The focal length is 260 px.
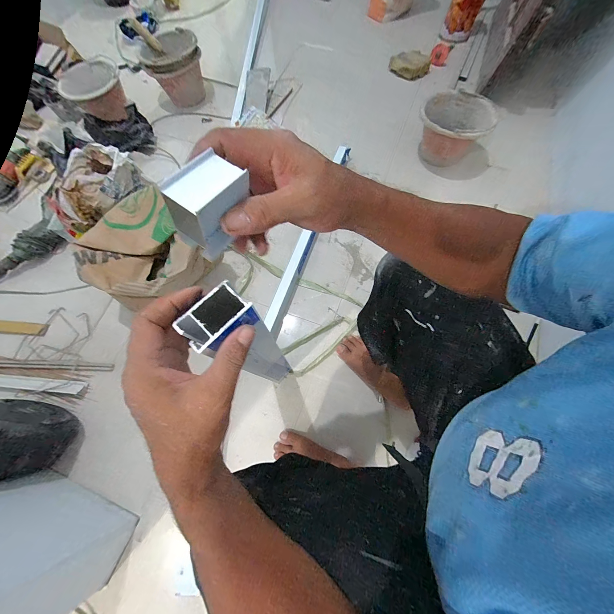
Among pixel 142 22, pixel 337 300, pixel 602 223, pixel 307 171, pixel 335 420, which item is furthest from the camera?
pixel 142 22

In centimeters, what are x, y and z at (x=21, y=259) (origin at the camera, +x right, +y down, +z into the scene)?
(-98.0, -16.4, 89.2)

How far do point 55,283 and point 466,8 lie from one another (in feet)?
6.678

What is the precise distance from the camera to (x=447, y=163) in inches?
41.61

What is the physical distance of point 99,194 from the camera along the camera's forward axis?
0.740m

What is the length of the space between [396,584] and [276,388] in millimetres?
528

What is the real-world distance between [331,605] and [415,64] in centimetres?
177.4

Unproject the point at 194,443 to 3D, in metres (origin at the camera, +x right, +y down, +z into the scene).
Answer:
(-0.084, 0.101, 0.193)

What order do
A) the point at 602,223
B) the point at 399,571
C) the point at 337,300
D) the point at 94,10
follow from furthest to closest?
the point at 94,10 → the point at 337,300 → the point at 399,571 → the point at 602,223

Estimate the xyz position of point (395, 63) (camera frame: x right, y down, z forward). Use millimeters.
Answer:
(408, -1117, 1191)

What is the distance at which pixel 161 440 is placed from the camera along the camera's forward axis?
19.2 centimetres

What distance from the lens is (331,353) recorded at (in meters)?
0.778

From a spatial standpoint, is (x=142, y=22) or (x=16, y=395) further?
(x=142, y=22)

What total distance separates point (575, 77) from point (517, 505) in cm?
194.0

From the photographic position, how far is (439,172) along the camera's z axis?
1032mm

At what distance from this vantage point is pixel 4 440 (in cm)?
55.8

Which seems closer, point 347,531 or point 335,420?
point 347,531

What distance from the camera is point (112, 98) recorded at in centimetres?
101.4

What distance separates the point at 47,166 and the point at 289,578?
1609mm

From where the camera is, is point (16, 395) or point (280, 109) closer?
point (16, 395)

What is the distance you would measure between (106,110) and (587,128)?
5.829 ft

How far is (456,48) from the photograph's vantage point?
1.264m

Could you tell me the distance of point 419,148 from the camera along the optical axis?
3.372 ft
